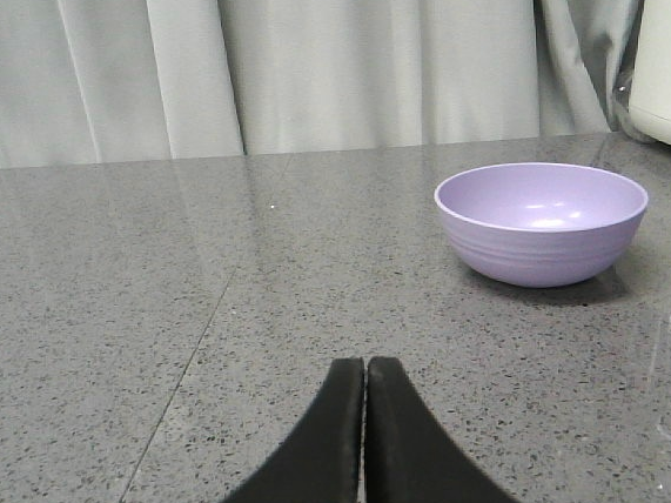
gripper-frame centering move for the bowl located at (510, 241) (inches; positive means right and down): [3.5, 2.0]
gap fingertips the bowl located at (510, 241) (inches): 10.0
